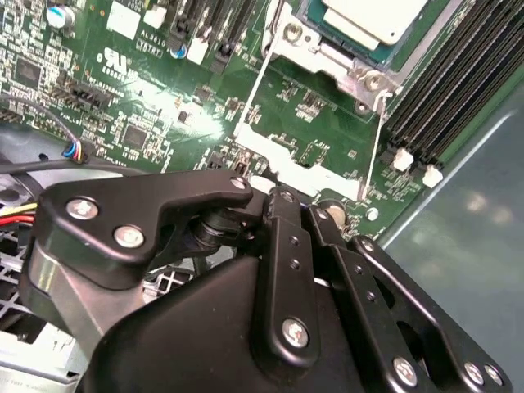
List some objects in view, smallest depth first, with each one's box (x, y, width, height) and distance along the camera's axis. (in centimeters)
1. black memory slot: [167, 0, 40, 52]; 13.7 cm
2. black memory slot: [210, 0, 47, 74]; 14.2 cm
3. black memory slot: [386, 0, 112, 134]; 14.8 cm
4. black memory slot: [410, 14, 109, 137]; 15.5 cm
5. black cable: [0, 93, 80, 49]; 15.9 cm
6. black memory slot: [430, 46, 94, 113]; 16.0 cm
7. black square chip: [14, 56, 28, 33]; 16.1 cm
8. black memory slot: [409, 9, 101, 140]; 16.6 cm
9. black cable: [0, 160, 148, 16]; 17.0 cm
10. green circuit board: [0, 0, 424, 238]; 17.2 cm
11. black cable: [0, 152, 43, 49]; 17.2 cm
12. black square chip: [123, 124, 24, 26]; 17.8 cm

